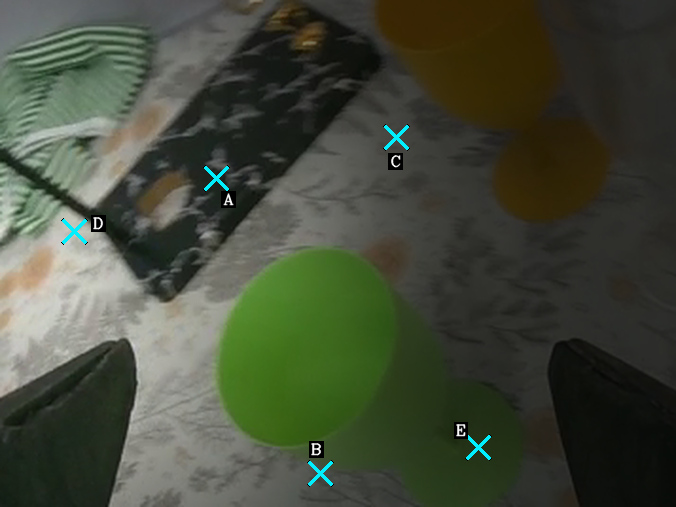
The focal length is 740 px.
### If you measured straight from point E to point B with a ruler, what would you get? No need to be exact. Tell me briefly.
I get 102 mm.

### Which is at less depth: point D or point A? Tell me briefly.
Looks like point A.

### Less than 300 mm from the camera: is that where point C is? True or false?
false

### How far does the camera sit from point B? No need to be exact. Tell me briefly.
The camera is 448 mm from point B.

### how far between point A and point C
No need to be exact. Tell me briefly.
Looks like 148 mm.

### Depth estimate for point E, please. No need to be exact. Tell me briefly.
About 402 mm.

